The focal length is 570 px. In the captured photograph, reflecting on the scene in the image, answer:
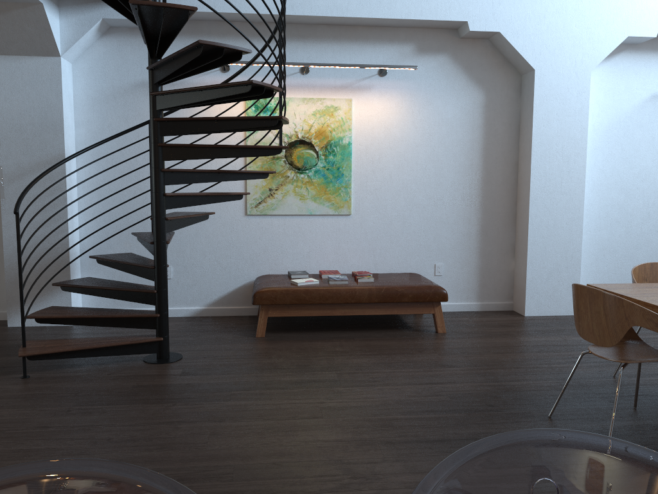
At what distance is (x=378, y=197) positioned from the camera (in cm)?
605

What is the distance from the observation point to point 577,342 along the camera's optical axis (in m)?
5.02

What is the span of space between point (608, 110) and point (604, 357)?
4085 mm

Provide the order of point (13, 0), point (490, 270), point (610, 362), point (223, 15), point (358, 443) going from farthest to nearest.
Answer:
point (490, 270) > point (223, 15) > point (13, 0) > point (610, 362) > point (358, 443)

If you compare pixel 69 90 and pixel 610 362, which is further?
pixel 69 90

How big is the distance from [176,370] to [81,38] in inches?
128

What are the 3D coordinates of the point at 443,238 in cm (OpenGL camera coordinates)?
(123, 9, -617)

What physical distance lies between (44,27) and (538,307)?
5483mm

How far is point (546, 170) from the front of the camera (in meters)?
5.89

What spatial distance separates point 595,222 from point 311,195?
125 inches

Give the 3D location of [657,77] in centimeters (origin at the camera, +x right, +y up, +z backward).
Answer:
(359, 185, -623)

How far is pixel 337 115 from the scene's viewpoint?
19.3 feet

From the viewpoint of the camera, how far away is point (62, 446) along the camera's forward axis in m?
2.98

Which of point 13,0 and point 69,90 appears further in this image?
point 69,90

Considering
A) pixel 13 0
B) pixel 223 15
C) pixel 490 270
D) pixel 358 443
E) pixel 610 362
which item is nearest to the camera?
pixel 358 443

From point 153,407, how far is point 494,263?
407cm

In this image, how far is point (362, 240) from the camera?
608 centimetres

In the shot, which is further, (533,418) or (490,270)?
(490,270)

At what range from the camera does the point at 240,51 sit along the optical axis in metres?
3.64

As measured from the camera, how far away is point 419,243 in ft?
20.2

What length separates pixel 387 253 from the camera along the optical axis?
6.12 m

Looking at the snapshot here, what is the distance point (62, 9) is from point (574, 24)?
16.3ft

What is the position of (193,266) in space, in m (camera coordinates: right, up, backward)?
(-1.41, -0.20, -5.91)
